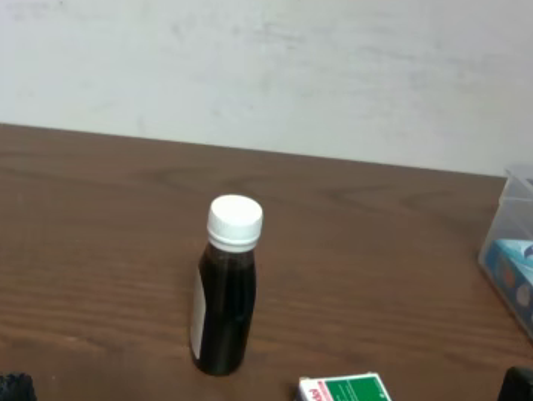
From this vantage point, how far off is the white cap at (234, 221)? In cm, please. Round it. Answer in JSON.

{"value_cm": 26}

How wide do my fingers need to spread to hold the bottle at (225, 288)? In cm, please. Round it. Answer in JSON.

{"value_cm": 3}

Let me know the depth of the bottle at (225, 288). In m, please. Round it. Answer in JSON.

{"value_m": 0.28}

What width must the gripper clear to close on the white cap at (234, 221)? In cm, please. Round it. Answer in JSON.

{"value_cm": 3}

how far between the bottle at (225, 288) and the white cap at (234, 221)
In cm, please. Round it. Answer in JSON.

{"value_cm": 4}

